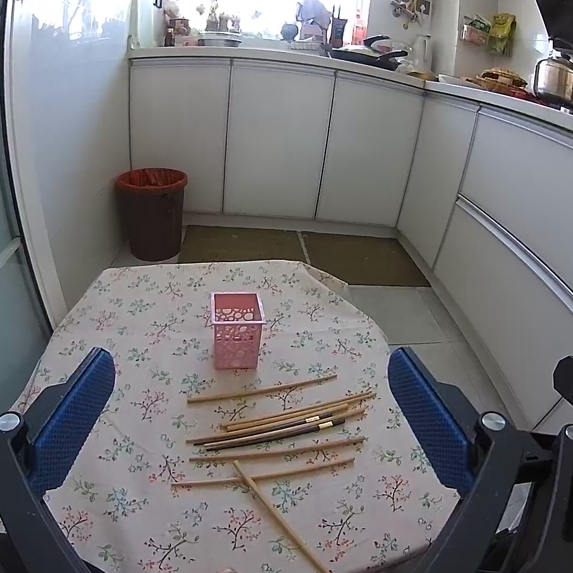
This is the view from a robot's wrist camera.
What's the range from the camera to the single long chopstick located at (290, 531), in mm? Around 290 mm.
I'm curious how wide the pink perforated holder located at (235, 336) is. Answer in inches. About 2.7 in across.
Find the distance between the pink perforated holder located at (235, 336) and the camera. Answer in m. Roughly 0.480 m.
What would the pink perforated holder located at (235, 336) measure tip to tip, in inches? I'd say 4.9 in.
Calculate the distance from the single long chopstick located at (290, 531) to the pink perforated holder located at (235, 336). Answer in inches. Roughly 11.1 in in a straight line.
